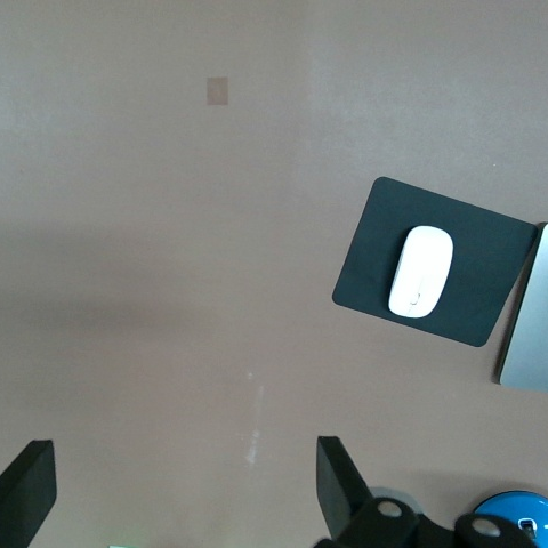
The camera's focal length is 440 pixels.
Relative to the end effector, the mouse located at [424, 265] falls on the right.
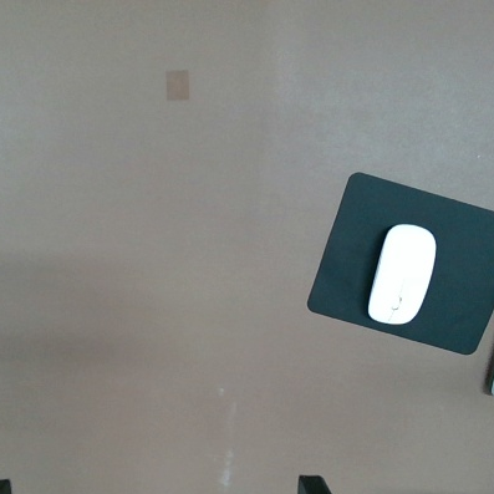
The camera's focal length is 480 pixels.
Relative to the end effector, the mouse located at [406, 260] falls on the right.
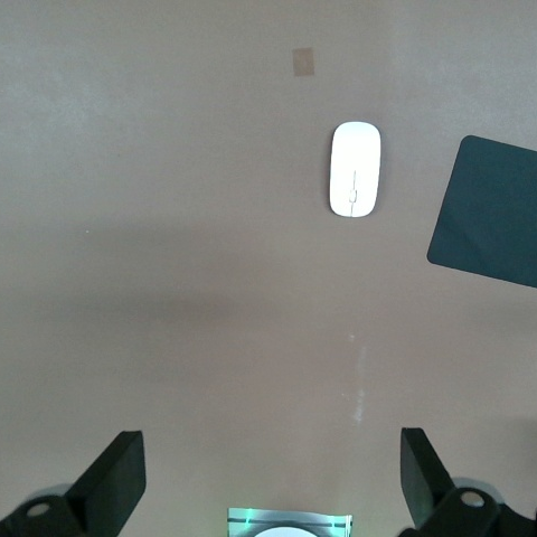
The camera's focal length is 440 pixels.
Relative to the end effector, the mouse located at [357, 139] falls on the right.
